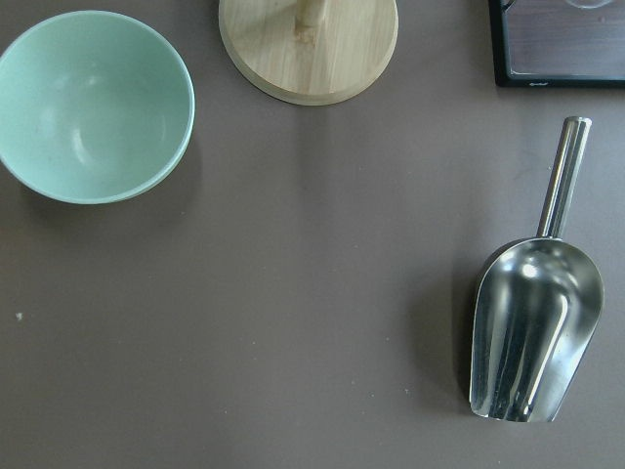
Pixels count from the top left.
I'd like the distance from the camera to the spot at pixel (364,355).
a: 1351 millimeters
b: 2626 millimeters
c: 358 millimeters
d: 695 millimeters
c: 358 millimeters
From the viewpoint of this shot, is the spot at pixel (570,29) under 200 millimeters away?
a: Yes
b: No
b: No
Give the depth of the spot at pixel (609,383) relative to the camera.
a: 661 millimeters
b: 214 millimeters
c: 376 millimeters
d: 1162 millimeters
c: 376 millimeters
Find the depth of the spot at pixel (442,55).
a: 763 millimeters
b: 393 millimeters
b: 393 millimeters
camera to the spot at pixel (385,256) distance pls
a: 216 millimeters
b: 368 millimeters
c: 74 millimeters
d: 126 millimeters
b: 368 millimeters
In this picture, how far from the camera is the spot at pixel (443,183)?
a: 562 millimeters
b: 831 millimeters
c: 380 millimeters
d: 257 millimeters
c: 380 millimeters
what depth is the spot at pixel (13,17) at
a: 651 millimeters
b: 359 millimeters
b: 359 millimeters
